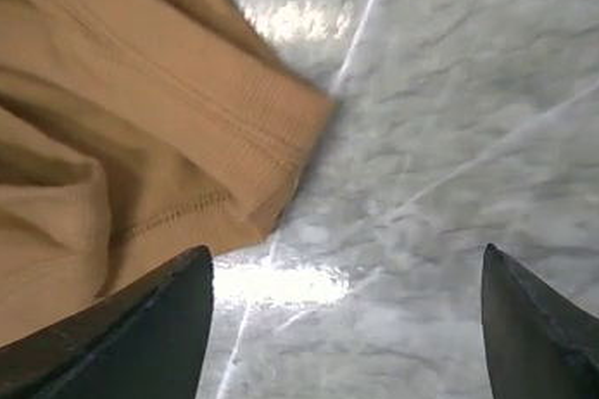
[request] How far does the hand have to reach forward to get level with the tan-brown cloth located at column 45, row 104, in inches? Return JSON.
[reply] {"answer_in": 3.6}
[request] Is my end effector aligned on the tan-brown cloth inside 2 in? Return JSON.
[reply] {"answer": false}
